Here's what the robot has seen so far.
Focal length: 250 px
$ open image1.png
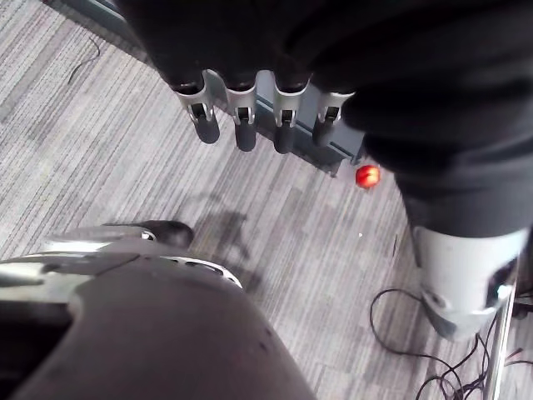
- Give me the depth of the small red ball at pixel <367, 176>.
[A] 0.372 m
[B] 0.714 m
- [B]
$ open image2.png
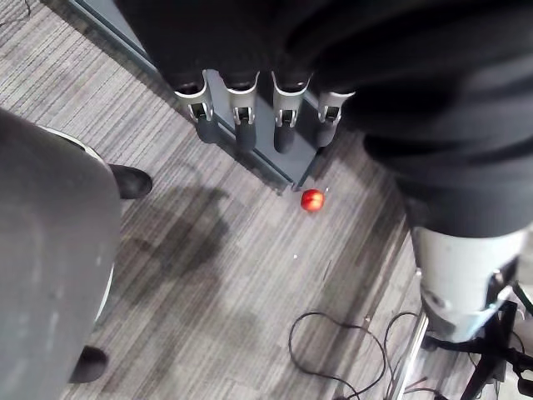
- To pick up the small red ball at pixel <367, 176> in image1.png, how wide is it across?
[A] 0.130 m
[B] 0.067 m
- [B]
